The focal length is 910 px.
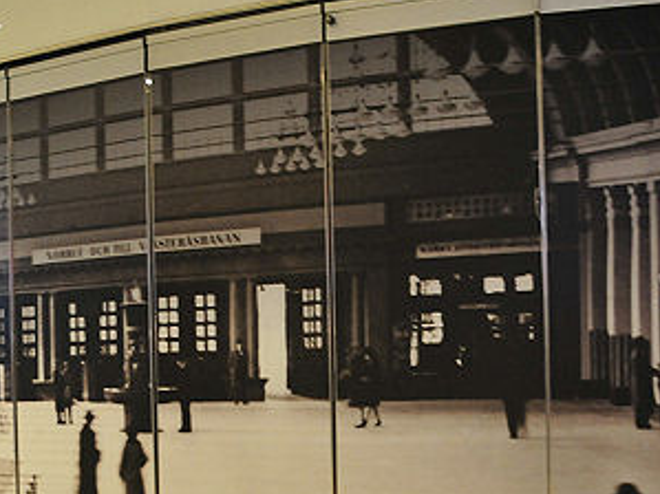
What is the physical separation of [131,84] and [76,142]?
1.44 ft

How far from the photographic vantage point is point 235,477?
4153mm

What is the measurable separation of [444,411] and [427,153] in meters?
1.12

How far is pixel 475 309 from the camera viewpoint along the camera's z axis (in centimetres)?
383

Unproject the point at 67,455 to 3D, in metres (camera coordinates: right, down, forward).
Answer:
(-1.35, 1.07, 4.61)

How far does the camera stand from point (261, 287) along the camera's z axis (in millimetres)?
4196

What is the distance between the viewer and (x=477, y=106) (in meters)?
3.90

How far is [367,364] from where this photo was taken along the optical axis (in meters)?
3.95

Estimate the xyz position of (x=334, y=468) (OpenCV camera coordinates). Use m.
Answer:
(0.02, 0.99, 3.96)

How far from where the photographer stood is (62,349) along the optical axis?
4709mm

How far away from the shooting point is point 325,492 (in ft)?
13.0

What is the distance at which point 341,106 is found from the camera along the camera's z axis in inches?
162

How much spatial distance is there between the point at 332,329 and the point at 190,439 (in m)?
0.90

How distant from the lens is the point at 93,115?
15.4ft

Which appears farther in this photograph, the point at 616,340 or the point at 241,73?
the point at 241,73

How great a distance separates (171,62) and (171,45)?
0.28 ft

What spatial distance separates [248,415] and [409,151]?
4.62ft

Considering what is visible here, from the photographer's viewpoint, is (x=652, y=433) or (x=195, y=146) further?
(x=195, y=146)

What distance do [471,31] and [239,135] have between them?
1.15 metres

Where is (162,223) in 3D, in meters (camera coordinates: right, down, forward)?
(-0.81, -0.11, 4.45)
